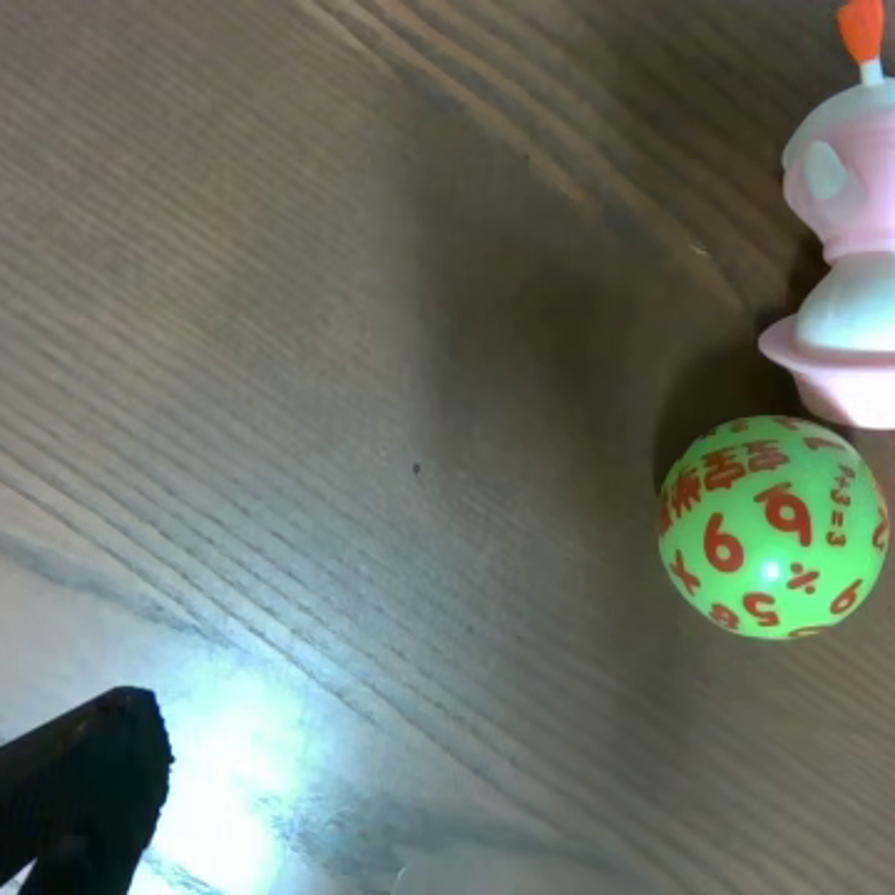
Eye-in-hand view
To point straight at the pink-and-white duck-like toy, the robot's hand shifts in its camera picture up.
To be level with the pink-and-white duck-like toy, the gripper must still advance 0.177 metres.
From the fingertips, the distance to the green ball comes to 0.132 metres.
